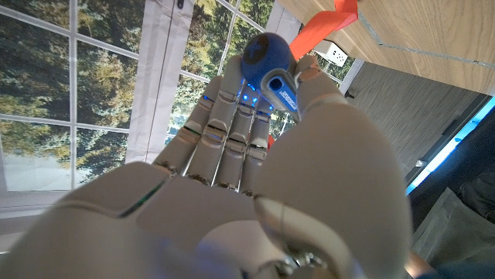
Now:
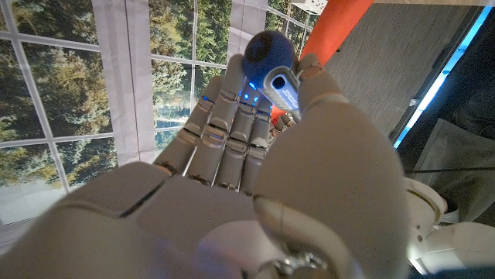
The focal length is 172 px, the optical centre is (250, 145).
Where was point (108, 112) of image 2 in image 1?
[130, 111]
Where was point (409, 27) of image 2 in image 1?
[423, 92]
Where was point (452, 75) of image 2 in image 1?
[464, 144]
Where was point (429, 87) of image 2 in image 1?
[438, 152]
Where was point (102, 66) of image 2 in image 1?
[136, 71]
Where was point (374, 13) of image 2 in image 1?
[392, 72]
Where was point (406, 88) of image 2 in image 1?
[414, 148]
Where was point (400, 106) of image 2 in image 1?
[406, 164]
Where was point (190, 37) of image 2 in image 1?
[218, 62]
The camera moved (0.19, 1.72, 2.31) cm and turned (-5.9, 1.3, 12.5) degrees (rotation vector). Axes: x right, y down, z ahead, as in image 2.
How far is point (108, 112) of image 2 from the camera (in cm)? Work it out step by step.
In image 1: (130, 111)
Lens distortion: small
With the camera's turn undone = (130, 111) rotated by (5.9, -1.3, -12.5) degrees = (115, 120)
Shift in y = 120 − 112 = 8 px, too small to triangulate
Depth ≈ 44.6 cm
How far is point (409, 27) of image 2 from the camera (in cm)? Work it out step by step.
In image 1: (423, 92)
Lens distortion: small, but non-square pixels can throw off triangulation
Depth ≈ 138.5 cm
